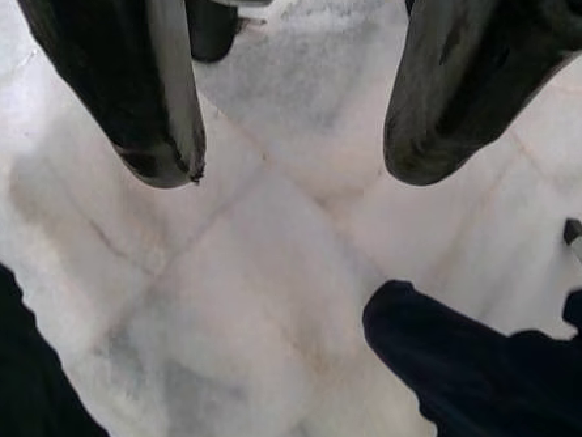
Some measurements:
Q: Could you estimate how far the point at <385, 403> is from the camera (meters)?
A: 0.727 m.
Q: Could you estimate how far the point at <336, 186> is from the camera (meters)?
A: 0.665 m.
Q: Could you estimate how far the point at <247, 172> is from the camera (meters)?
A: 0.639 m.
Q: Could you estimate how far the point at <543, 168> is from the camera (meters)?
A: 0.723 m.
Q: Could you estimate how far the point at <310, 8> is from the camera (meters)?
A: 0.624 m.
